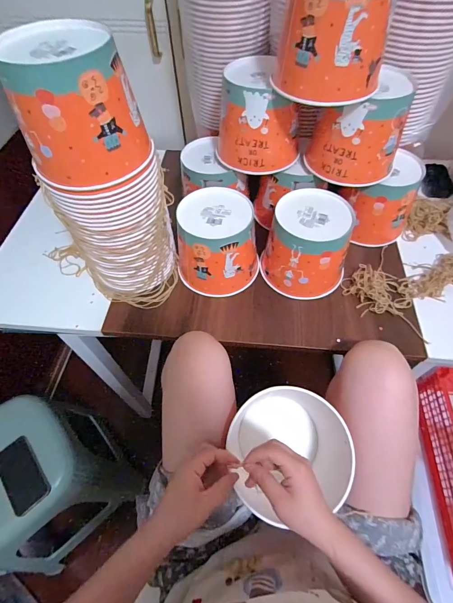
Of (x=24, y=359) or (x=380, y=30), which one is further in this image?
(x=24, y=359)

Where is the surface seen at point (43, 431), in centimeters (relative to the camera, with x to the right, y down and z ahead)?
(-44.8, 31.8, 77.0)

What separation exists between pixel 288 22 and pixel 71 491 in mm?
1265

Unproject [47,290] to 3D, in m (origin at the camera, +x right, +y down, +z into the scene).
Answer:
(-0.353, -0.022, 0.620)

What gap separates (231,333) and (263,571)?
1.066 ft

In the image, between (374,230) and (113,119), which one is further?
(374,230)

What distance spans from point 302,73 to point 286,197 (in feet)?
0.584

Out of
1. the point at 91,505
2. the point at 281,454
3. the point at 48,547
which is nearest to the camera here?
the point at 281,454

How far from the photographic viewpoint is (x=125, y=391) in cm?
85.1

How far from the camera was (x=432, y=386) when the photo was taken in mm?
824

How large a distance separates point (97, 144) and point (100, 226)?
123mm

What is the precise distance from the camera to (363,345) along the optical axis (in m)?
0.455

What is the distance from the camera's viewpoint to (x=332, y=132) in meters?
0.517

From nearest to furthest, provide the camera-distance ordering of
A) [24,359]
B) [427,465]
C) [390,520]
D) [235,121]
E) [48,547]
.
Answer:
[390,520], [235,121], [427,465], [48,547], [24,359]

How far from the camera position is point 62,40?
0.374 metres

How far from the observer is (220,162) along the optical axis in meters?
0.623

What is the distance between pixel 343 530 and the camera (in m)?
0.350

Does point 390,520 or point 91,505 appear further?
point 91,505

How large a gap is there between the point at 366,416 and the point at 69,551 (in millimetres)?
1036

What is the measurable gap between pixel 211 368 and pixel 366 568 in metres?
0.272

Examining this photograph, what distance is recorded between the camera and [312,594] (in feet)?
0.995

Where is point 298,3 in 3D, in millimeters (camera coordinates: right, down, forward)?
(89, -369, 388)

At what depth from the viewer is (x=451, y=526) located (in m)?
0.730
